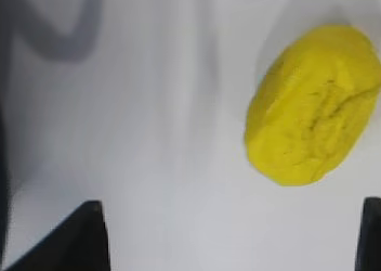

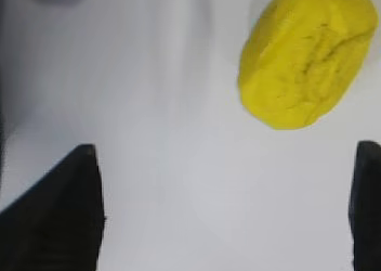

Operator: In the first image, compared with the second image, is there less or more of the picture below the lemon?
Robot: less
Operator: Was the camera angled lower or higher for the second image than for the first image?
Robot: lower
